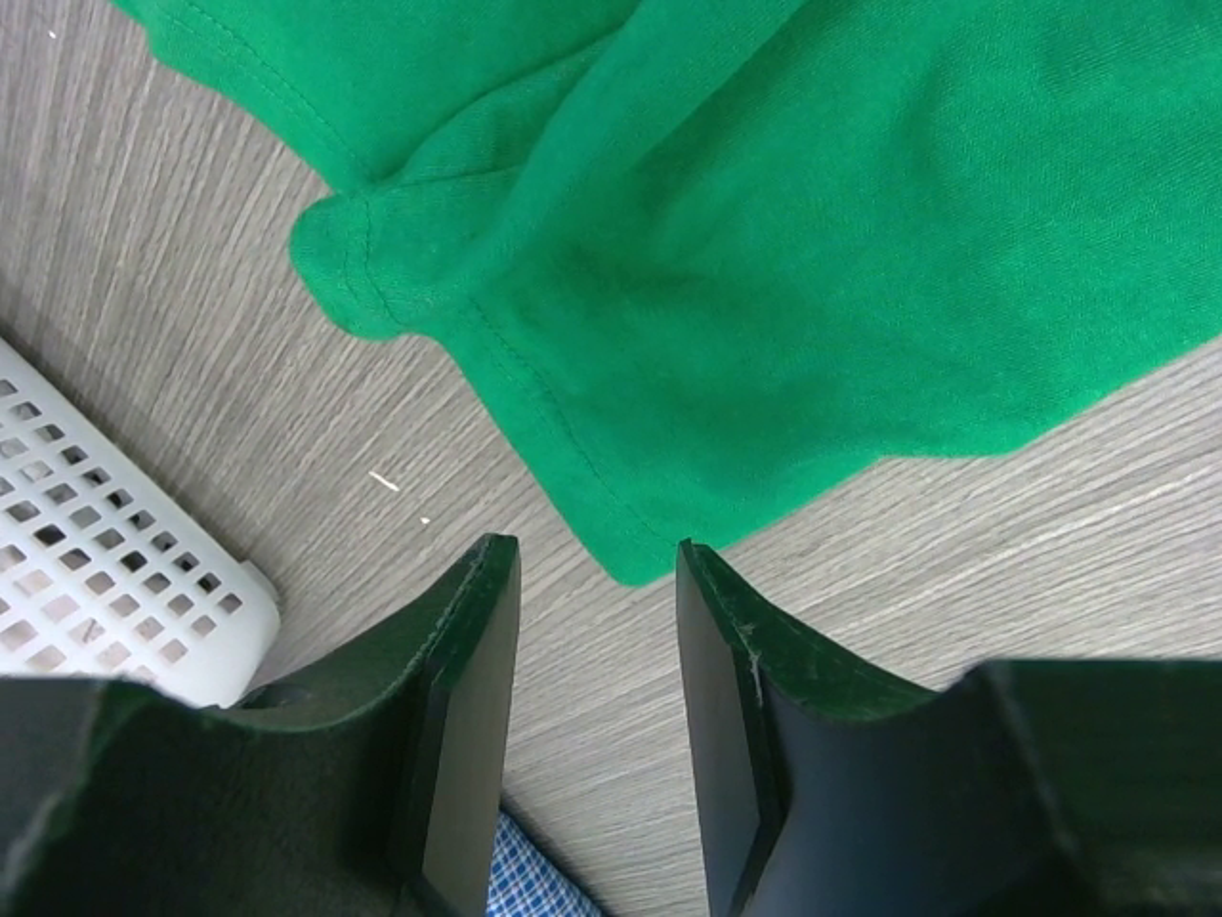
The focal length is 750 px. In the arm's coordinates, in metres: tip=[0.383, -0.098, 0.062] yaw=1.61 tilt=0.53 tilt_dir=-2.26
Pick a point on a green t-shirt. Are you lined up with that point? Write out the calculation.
Green t-shirt: at (736, 253)
Where the gripper would land: (649, 481)
Error right in the image ≈ 0.014 m
Error up in the image ≈ 0.052 m
Image right, in the arm's axes = (cos(yaw), sin(yaw)) = (cos(1.61), sin(1.61)) = (-0.039, 0.999)
Image up, in the arm's axes = (-sin(yaw), cos(yaw)) = (-0.999, -0.039)
Move = error right × image right + error up × image up = 0.014 × (-0.039, 0.999) + 0.052 × (-0.999, -0.039) = (-0.052, 0.012) m
New position = tip + move = (0.383, -0.098) + (-0.052, 0.012) = (0.331, -0.086) m
Distance to move = √((-0.052)² + 0.012²) = 0.053 m
Lined up (within 0.02 m)? 0.053 ≥ 0.02, so no
